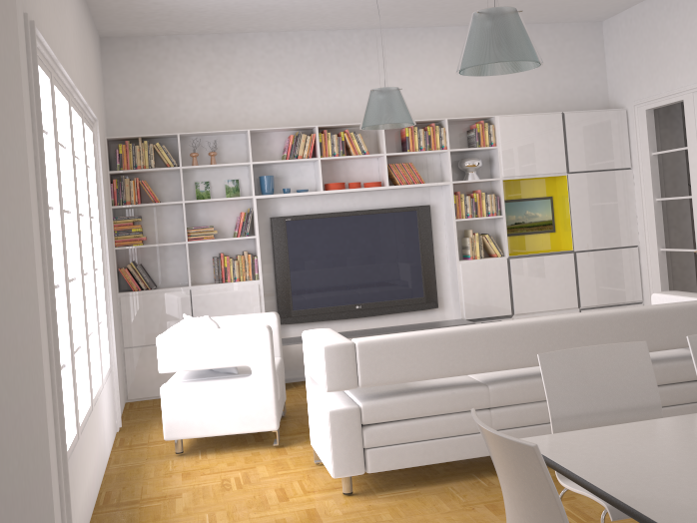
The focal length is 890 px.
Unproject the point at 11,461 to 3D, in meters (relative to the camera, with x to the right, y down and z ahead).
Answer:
(-0.74, 0.44, 2.00)

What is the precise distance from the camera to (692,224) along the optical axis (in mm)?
9719

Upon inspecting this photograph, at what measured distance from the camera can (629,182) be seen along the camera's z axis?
9.31 meters

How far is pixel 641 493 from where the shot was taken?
2382 mm

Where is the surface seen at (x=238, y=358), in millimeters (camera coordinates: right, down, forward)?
(-750, 660, 6118)

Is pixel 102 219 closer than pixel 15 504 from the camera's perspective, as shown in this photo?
No

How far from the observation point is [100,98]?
8.04 metres

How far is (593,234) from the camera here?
9.24m

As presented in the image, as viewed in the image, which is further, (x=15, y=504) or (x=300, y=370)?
(x=300, y=370)

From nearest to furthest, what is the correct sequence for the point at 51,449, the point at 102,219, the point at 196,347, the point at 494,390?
1. the point at 51,449
2. the point at 494,390
3. the point at 196,347
4. the point at 102,219

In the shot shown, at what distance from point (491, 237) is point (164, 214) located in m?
3.31

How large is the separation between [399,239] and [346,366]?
4.30 m

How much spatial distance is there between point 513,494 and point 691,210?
26.5ft

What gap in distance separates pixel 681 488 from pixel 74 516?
3.00 meters

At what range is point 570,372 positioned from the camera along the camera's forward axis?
352cm

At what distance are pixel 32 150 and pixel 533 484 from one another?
8.55ft

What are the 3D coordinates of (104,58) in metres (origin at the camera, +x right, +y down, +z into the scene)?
(-2.39, -1.99, 8.63)

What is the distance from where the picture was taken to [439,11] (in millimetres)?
8546

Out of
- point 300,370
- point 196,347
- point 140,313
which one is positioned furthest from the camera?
point 300,370

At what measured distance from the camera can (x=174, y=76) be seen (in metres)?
8.76

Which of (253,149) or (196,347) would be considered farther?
(253,149)

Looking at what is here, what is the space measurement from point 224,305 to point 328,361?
383 cm

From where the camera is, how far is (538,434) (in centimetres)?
511
